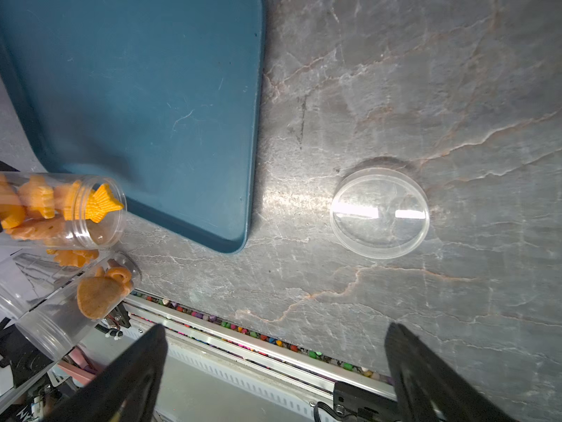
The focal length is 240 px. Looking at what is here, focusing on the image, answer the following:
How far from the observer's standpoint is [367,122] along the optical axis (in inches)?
5.97

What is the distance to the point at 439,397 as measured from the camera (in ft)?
0.213

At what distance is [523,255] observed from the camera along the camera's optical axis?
15.6 cm

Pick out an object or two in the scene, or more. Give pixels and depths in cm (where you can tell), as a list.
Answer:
- clear jar (57, 211)
- clear lid (380, 212)
- teal tray (154, 110): 20.6 cm

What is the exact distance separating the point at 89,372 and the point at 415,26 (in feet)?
3.576

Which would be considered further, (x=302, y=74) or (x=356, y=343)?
(x=356, y=343)

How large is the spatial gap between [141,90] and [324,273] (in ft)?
0.737

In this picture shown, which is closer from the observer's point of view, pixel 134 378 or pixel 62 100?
pixel 134 378

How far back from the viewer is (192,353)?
0.426 metres

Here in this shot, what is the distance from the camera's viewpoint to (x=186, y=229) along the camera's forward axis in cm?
26.0

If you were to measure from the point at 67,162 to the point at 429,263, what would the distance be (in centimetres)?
41.5

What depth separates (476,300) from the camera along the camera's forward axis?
183mm

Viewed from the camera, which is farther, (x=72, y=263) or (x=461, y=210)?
(x=72, y=263)

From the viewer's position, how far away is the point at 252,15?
0.144 meters

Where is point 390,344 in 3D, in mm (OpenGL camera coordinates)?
(42, -47, -93)

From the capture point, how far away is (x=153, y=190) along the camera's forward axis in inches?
10.06

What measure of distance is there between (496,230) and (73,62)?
367mm

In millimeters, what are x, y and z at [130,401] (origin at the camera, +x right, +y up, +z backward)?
(-52, -60, -81)
